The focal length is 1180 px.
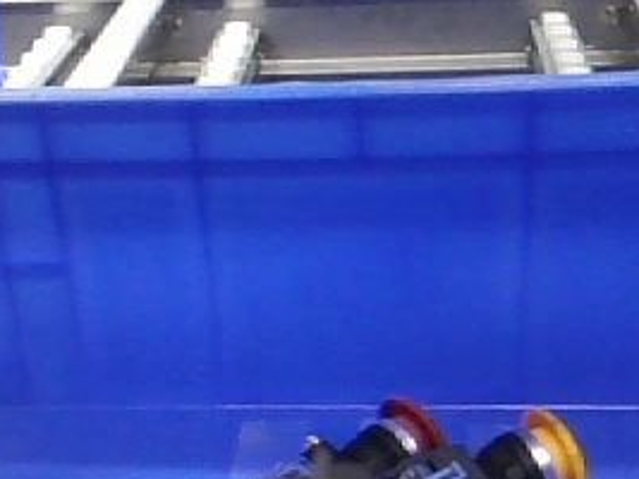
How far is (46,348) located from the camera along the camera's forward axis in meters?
0.55

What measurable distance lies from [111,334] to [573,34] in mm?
688

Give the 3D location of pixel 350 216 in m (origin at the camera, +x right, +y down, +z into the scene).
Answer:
(0.013, -0.010, 0.507)

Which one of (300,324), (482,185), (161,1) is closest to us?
(482,185)

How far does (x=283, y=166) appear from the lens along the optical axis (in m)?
0.50

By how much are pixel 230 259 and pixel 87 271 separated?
0.07 meters

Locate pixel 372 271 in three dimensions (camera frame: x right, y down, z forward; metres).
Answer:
(0.023, 0.014, 0.519)

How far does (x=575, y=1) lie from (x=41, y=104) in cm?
76.4

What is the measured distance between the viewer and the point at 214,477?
514 millimetres

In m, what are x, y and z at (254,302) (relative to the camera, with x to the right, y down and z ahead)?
(-0.029, 0.029, 0.529)

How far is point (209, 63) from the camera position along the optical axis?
1.07 metres

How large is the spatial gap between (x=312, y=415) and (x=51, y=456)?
0.395 feet

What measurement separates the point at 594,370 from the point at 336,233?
0.14 meters

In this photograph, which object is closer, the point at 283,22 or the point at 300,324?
the point at 300,324

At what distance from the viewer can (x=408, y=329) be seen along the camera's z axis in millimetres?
532

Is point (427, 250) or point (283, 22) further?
point (283, 22)

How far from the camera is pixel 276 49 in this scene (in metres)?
1.17

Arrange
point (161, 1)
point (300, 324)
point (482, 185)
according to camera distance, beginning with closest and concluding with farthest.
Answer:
point (482, 185) < point (300, 324) < point (161, 1)

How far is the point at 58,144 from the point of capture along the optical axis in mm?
498

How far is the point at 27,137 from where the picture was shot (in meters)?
0.50

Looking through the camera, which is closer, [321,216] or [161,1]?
[321,216]

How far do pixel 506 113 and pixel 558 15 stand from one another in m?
0.69

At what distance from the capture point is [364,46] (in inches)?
45.85
